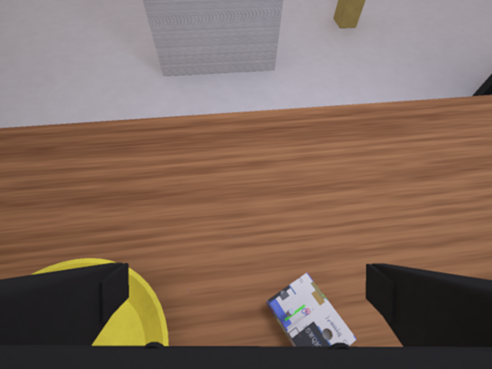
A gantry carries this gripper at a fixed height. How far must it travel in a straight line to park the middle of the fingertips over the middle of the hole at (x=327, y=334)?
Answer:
68 mm
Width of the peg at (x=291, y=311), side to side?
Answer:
4 mm
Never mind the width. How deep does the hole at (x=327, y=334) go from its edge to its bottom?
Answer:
7 mm
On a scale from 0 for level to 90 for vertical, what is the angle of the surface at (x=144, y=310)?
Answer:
38 deg
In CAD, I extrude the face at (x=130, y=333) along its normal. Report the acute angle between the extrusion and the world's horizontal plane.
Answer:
90 deg
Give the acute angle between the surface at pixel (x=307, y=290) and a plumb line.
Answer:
90 deg
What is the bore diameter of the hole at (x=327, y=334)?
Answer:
8 mm
